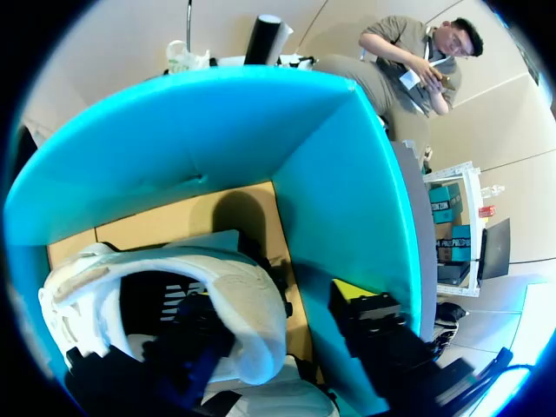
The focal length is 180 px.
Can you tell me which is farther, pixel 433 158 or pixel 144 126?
pixel 433 158

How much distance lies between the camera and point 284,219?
17.0cm

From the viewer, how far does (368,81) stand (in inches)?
23.63

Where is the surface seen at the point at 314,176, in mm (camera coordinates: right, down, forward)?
(14, -22, 105)

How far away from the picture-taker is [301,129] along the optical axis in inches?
3.41

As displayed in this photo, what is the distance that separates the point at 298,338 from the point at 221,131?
208 mm

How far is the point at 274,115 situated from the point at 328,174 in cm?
4.0

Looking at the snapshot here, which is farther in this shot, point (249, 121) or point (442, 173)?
point (442, 173)

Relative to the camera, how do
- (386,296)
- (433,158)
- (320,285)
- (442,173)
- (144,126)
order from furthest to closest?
(433,158) > (442,173) > (320,285) > (386,296) > (144,126)

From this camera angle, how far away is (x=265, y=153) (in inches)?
4.29

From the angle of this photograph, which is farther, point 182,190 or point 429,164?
point 429,164

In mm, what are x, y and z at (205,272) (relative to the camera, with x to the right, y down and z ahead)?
(-36, 25, 70)

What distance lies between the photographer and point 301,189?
12.5cm

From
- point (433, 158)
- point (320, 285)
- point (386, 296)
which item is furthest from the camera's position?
point (433, 158)

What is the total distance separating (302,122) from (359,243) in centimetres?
6.4

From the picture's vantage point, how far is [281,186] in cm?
15.9

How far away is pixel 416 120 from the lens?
2.212 feet

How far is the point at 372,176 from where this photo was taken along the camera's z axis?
0.214ft

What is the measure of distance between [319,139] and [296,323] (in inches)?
7.07

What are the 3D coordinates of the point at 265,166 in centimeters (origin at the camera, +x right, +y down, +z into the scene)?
(-1.9, -3.5, 13.3)

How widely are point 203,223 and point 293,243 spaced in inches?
3.34

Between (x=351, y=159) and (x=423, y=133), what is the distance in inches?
38.81

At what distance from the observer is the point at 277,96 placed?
57 mm
